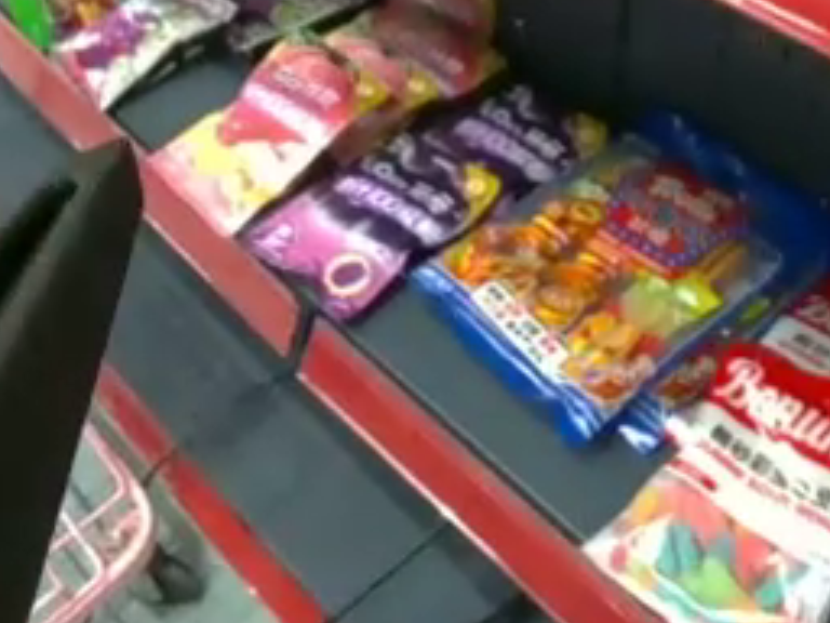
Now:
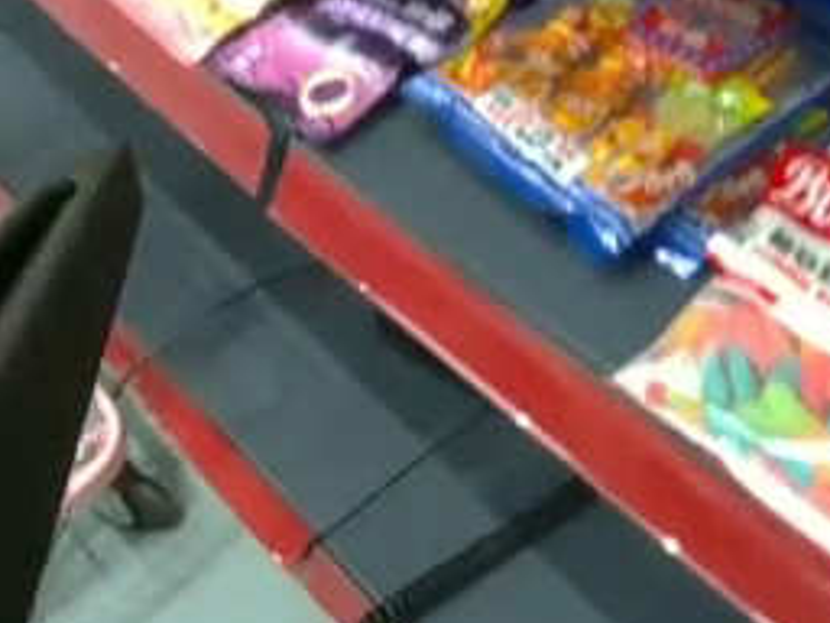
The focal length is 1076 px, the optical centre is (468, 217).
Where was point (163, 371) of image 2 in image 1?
[189, 462]
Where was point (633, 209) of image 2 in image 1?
[602, 400]
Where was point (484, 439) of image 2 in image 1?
hidden
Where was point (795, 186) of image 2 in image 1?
[735, 383]
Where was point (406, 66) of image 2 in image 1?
[415, 252]
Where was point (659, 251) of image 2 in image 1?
[625, 428]
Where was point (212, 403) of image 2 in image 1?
[233, 492]
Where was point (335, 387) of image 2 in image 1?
[344, 478]
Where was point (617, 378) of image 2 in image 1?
[587, 547]
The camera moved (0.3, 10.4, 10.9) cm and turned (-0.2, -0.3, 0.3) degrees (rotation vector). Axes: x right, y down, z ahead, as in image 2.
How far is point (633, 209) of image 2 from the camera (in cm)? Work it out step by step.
Match in image 1: (602, 400)
Lens distortion: small
Without the rotation = (602, 400) rotated by (0.2, 0.3, -0.3) degrees = (609, 396)
Disparity in y = 396 - 209 = 187 px
Pixels from centre = 396 - 217 = 179 px
Depth = (focal length * move down - pixels from centre * move ahead) / disparity = (1076 * 10.4 - 179 * 10.9) / 187 = (11190.4 - 1951.1) / 187 = 9239.3 / 187 = 49.4 cm
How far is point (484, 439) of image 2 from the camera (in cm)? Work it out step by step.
Match in image 1: hidden, so can't triangulate
Depth ≈ 92.3 cm
